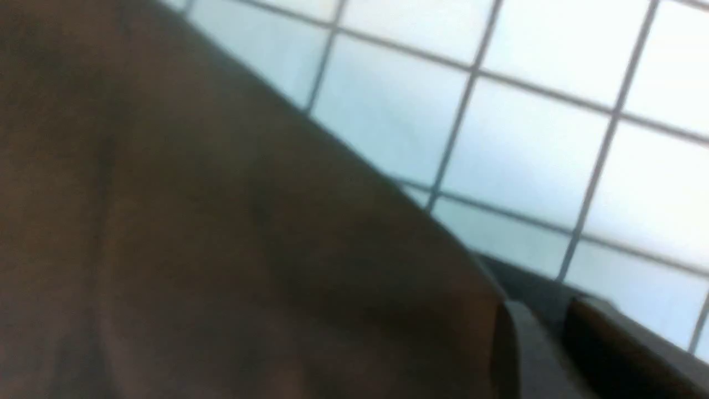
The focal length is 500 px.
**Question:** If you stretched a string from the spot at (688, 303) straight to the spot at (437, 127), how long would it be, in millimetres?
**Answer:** That's roughly 94 millimetres.

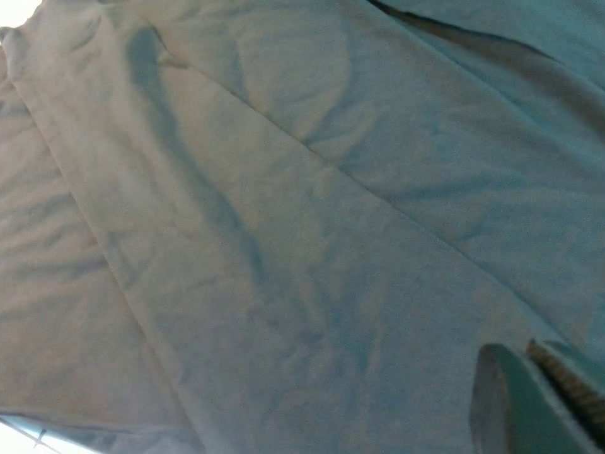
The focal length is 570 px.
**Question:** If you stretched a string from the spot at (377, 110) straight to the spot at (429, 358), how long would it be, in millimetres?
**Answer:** That's roughly 174 millimetres.

